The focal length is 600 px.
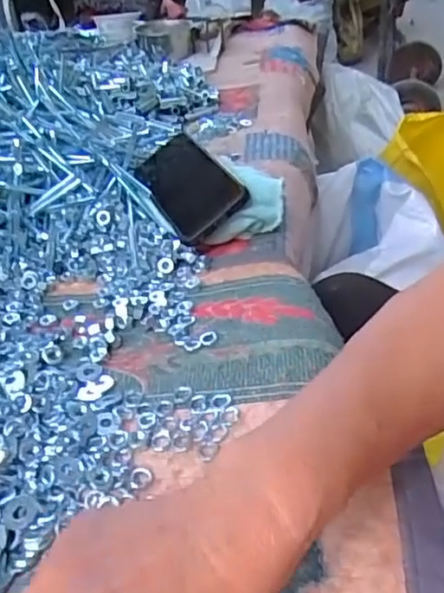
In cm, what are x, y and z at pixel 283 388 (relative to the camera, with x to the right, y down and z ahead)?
(3.9, 5.9, 38.9)

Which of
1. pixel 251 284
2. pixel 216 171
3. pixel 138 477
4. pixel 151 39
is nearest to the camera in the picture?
pixel 138 477

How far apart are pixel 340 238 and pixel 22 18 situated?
1.698 m

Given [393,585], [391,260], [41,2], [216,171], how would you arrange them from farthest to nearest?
[41,2] > [391,260] > [216,171] > [393,585]

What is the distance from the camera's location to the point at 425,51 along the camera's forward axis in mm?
2259

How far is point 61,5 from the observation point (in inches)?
82.94

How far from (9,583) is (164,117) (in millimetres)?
663

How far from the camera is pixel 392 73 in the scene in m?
2.133

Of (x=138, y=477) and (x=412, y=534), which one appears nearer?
(x=412, y=534)

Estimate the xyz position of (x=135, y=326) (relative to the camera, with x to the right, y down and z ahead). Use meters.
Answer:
(-0.068, 0.023, 0.470)

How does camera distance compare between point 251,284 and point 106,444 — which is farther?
point 251,284

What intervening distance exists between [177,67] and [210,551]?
2.977ft

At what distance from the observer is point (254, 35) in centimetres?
122.1

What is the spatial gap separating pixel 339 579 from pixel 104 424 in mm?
167

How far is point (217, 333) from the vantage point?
448 millimetres

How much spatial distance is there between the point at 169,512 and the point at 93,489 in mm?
112

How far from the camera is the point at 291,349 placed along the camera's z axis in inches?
16.27

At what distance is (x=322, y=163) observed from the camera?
4.610 feet

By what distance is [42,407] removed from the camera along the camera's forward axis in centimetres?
39.9

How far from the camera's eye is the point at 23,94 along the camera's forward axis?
27.10 inches

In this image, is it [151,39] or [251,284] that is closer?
[251,284]

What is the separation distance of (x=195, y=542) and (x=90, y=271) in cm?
34.2

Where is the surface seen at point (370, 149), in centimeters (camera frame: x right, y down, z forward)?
(35.3, -35.1, 140.5)
